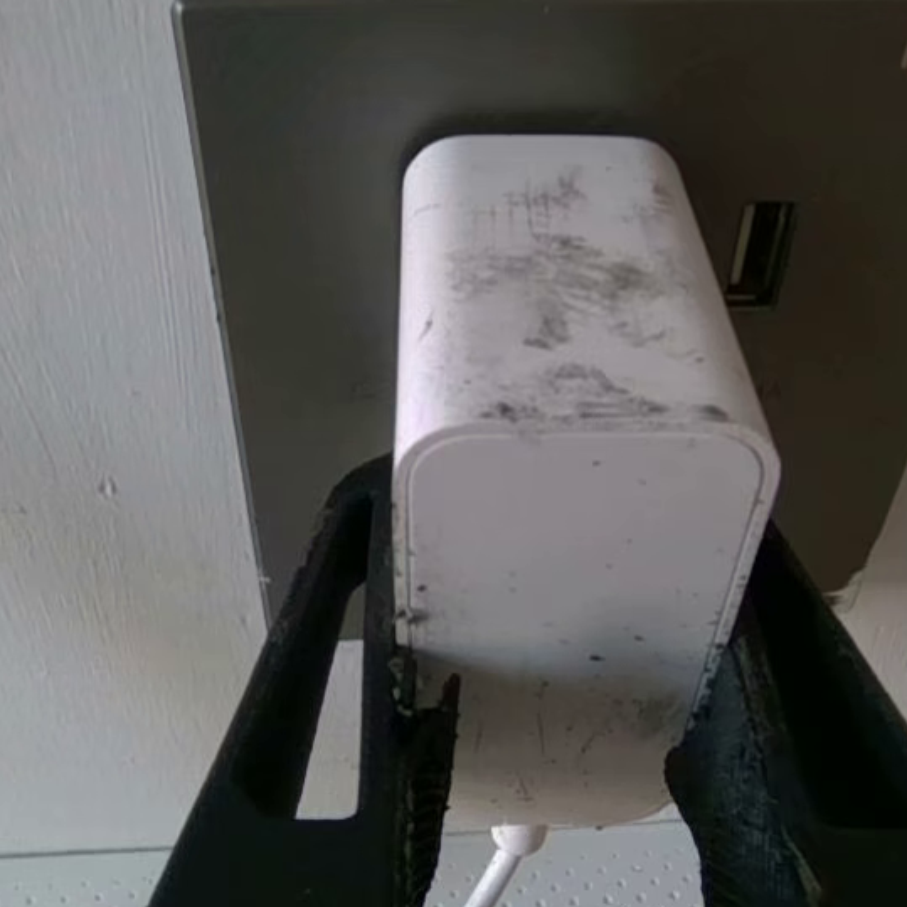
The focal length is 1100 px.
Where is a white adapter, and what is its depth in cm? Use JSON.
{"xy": [583, 446], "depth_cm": 8.2}
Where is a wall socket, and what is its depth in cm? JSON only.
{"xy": [837, 90], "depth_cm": 10.9}
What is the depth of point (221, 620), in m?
0.168
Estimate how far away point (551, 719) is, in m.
0.103
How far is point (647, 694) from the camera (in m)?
0.101
